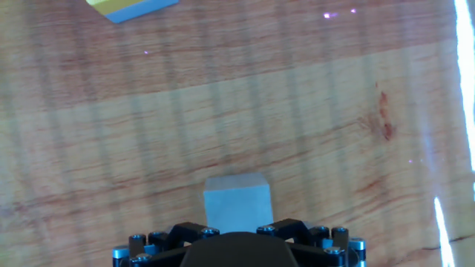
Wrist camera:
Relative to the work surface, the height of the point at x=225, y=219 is 7.7 cm.
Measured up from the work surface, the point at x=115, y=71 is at 0.0 cm.
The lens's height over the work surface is 34.7 cm.
